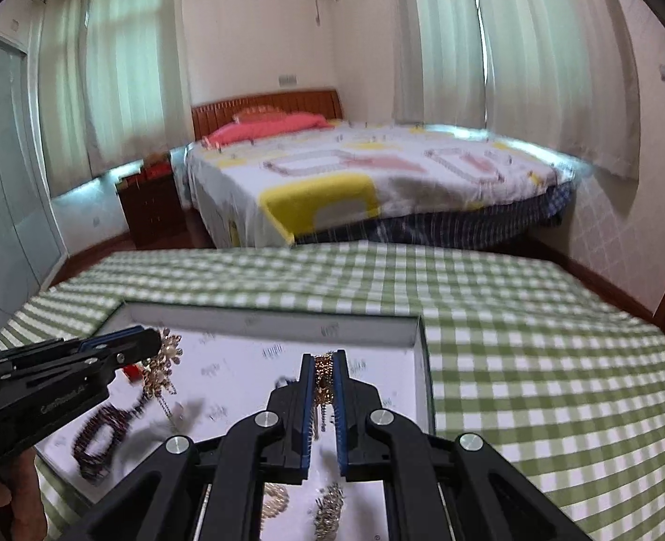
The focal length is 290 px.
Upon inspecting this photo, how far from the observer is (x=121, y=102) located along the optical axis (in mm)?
1525

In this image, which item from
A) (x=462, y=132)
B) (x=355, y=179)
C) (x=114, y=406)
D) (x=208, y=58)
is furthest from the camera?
(x=208, y=58)

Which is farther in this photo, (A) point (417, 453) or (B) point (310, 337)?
(B) point (310, 337)

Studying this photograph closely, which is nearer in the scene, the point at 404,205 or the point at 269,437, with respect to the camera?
the point at 269,437

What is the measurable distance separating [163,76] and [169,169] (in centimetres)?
84.3

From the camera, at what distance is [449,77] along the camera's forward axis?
133.3 centimetres

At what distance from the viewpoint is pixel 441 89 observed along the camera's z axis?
4.667ft

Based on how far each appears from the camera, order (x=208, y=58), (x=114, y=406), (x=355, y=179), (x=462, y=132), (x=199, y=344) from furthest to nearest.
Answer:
1. (x=208, y=58)
2. (x=462, y=132)
3. (x=355, y=179)
4. (x=199, y=344)
5. (x=114, y=406)

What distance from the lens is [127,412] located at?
7.02 inches

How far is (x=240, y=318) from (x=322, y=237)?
284 millimetres

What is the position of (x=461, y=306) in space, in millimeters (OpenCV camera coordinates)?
(138, 36, 283)

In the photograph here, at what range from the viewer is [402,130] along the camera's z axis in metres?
1.560

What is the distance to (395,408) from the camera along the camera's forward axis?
189 millimetres

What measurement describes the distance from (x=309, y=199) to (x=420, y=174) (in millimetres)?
288

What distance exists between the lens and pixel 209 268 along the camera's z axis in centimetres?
40.2

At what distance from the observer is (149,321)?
0.285 metres

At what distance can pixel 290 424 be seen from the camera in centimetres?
7.5

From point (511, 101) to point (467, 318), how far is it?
1.480 meters

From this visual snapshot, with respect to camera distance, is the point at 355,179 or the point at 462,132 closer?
the point at 355,179

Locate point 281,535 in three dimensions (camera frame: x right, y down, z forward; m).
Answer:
(-0.028, 0.153, 0.112)

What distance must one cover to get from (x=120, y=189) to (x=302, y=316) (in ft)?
6.848

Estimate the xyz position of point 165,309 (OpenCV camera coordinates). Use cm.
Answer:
(-18.0, 4.0, 27.3)

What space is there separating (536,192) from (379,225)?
30.06 inches
